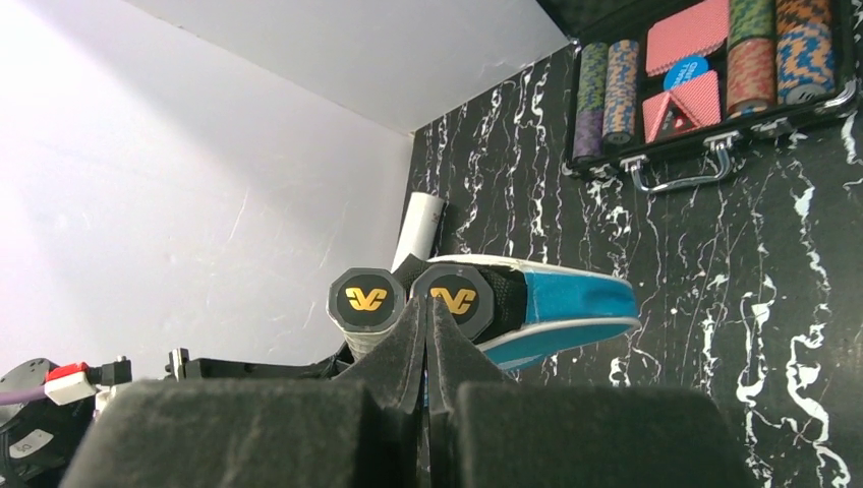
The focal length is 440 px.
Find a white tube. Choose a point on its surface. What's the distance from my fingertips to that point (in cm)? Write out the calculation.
Where the fingertips would meet: at (427, 307), depth ≈ 14.9 cm
White tube: at (423, 205), depth ≈ 83.8 cm
Forward = object depth − fingertip depth = 83.8 − 14.9 = 68.9 cm
Right of the fingertips ≈ -1.4 cm
Down from the fingertips ≈ -10.1 cm
Total distance = √(forward² + right² + down²) = √(68.9² + (-1.4)² + (-10.1)²) = 69.7 cm
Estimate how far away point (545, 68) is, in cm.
74.6
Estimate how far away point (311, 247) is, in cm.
92.2
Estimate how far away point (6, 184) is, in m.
0.644
